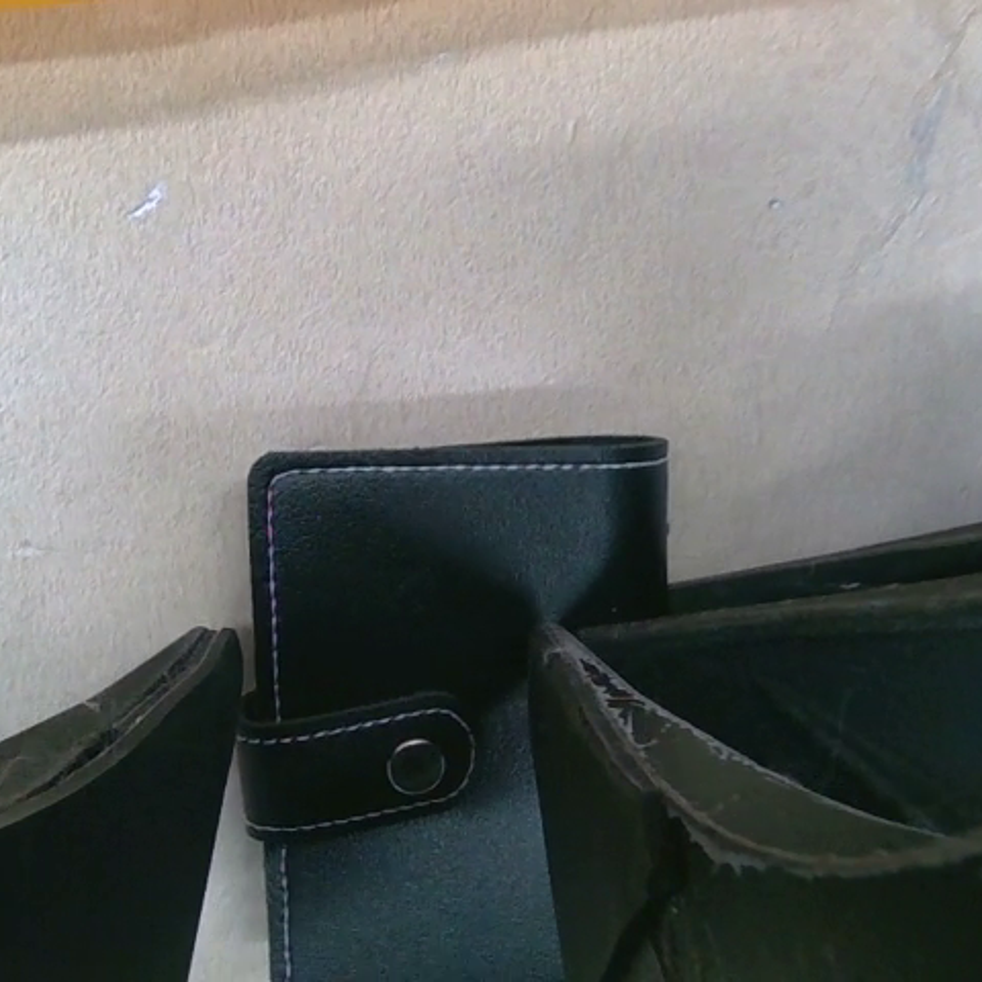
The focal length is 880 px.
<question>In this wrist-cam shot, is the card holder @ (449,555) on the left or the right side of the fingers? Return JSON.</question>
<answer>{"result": "right"}</answer>
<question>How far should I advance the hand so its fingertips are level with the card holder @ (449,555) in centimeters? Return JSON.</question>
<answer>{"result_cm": 0.9}</answer>
